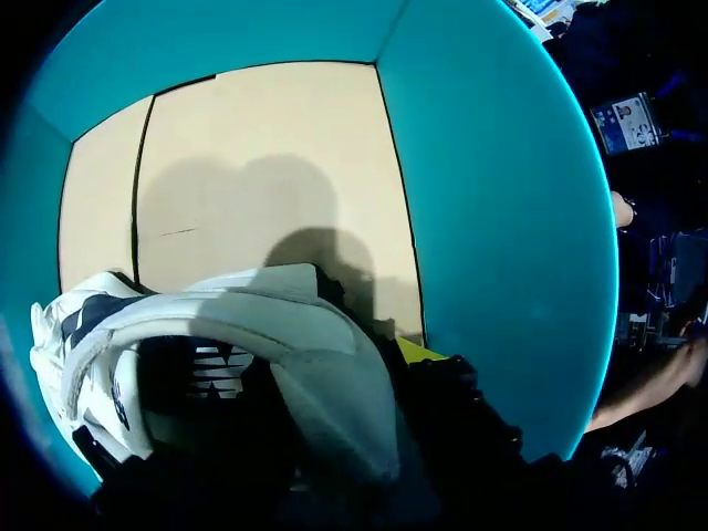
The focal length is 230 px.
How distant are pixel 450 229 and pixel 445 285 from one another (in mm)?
35

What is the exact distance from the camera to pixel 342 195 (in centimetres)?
15.6

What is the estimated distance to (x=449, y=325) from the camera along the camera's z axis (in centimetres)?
13.3

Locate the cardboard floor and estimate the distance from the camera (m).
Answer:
(256, 145), 0.141 m

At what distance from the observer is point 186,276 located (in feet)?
0.417

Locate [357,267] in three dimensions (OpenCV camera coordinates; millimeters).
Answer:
(-1, 8, 157)

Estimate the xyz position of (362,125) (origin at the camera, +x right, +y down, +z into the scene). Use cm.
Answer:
(0.2, -9.9, 16.1)

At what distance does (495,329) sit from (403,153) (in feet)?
0.427

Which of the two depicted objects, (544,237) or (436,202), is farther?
(436,202)

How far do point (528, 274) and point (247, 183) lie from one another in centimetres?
16.5

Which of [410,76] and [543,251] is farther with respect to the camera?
[410,76]

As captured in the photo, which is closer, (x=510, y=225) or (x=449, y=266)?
(x=510, y=225)

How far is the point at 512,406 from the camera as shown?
3.03 inches

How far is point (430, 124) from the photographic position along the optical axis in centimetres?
11.8

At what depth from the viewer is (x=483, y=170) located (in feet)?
0.292

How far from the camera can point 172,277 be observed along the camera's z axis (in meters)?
0.124

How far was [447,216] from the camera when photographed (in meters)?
0.123
